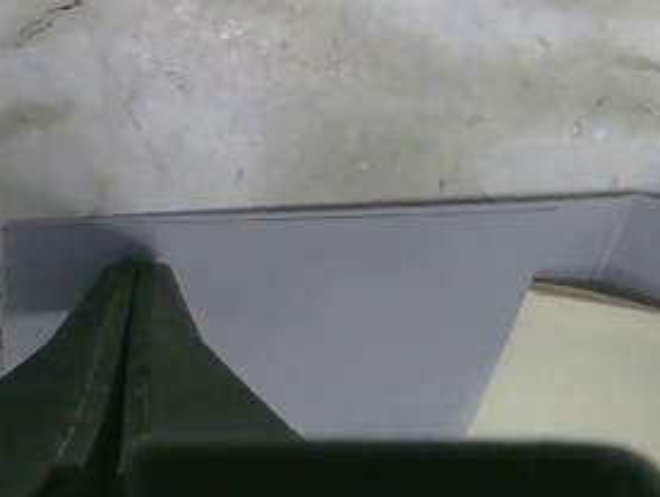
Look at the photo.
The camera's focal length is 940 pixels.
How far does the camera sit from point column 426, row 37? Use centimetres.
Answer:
14.4
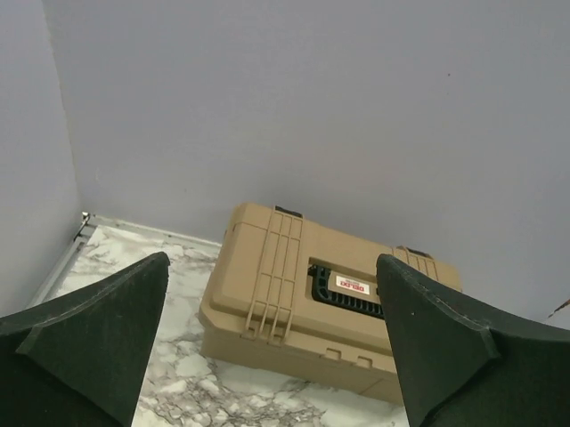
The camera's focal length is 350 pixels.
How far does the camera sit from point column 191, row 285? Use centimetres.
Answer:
71.3
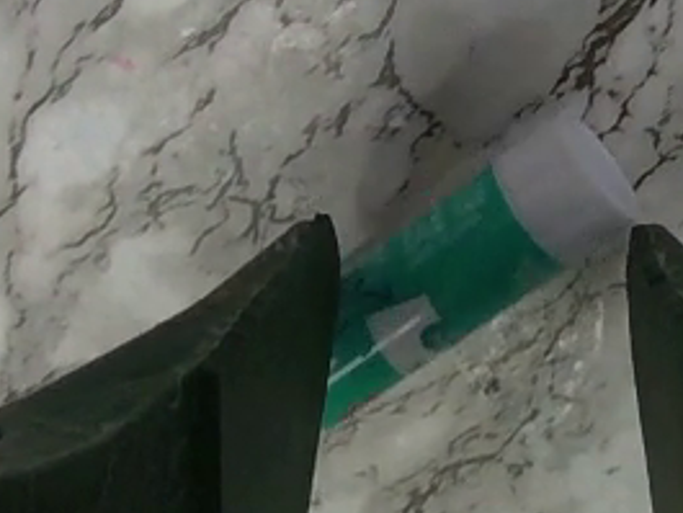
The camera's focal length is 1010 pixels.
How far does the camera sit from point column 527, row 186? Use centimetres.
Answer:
14.1
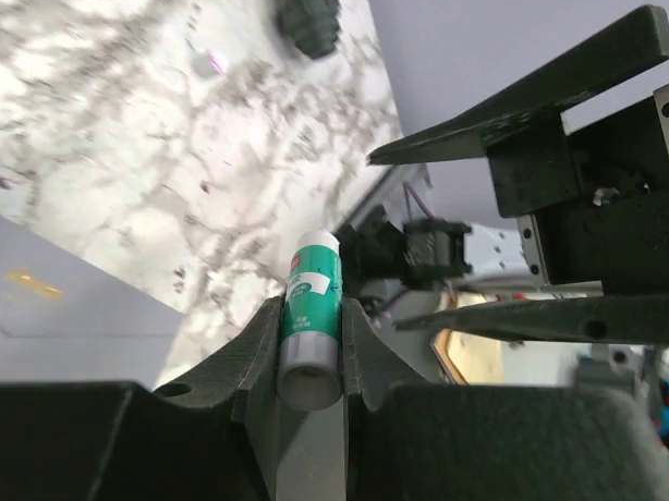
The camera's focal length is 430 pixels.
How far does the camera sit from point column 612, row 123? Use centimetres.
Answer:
19.2
